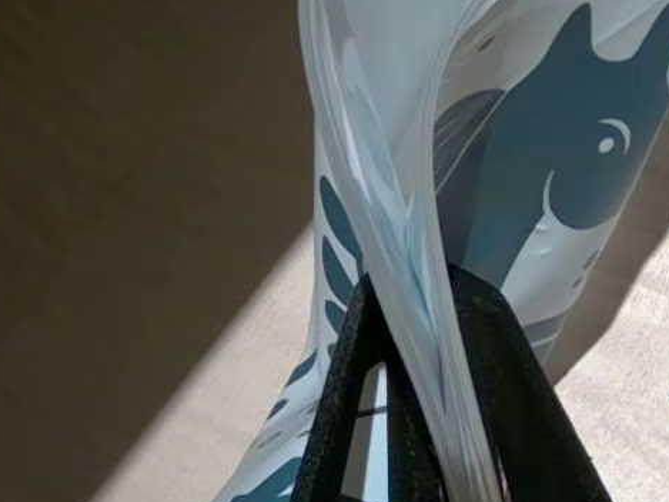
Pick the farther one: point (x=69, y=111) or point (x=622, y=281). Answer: Point (x=69, y=111).
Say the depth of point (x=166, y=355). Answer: 21.0 centimeters.
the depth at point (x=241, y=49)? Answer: 24.5 centimeters.
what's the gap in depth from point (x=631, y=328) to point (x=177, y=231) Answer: 3.2 centimeters.
